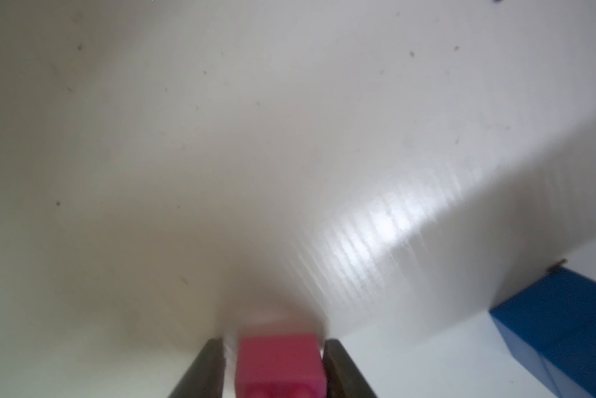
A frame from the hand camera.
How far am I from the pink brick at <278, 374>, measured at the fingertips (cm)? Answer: ~1.7 centimetres
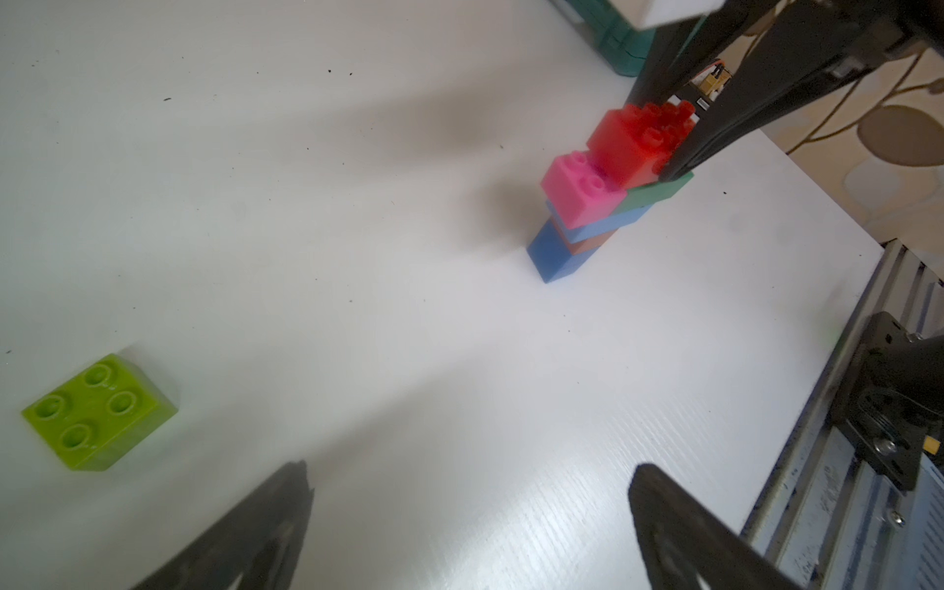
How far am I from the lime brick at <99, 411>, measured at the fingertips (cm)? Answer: ~15.8 centimetres
